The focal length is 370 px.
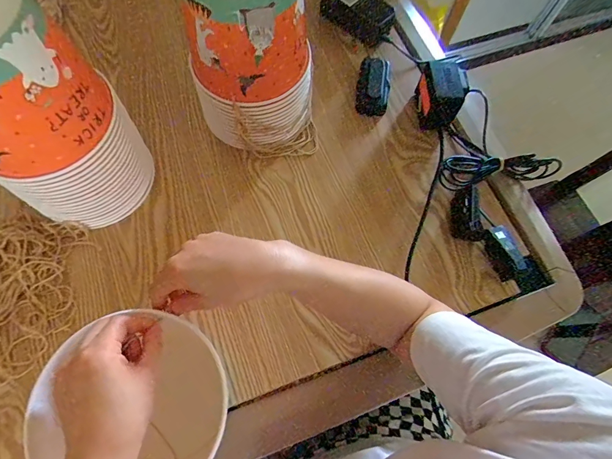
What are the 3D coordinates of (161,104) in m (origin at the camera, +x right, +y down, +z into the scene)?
(-0.232, -0.200, 0.595)

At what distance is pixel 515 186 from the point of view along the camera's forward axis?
576mm

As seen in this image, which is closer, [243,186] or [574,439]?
[574,439]

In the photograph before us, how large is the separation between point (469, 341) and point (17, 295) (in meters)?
0.518

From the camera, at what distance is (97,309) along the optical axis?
470 mm

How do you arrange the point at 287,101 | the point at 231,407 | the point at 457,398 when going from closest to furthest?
the point at 457,398 → the point at 231,407 → the point at 287,101

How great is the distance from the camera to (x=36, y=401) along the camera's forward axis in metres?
0.311

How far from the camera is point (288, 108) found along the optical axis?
51.3cm

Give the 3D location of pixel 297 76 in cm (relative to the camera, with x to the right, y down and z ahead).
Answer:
(-1.2, -19.9, 48.2)

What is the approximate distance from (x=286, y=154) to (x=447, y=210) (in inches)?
9.95

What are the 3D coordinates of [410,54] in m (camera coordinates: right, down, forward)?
(0.184, -0.308, 0.653)

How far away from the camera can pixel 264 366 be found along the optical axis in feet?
1.499

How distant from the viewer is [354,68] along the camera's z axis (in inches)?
25.13

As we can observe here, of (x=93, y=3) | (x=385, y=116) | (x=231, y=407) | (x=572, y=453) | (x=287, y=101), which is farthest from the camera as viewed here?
(x=93, y=3)

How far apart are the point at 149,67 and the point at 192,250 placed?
449 millimetres

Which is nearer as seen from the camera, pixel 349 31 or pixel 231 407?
pixel 231 407

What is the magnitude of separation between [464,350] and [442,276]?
19.3 centimetres

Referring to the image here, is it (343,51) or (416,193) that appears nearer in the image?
(416,193)

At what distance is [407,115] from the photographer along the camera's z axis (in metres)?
0.600

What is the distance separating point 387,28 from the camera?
2.208ft

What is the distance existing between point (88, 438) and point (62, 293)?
0.264 meters

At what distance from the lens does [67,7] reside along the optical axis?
2.151 feet

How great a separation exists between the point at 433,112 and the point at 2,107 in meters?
0.528
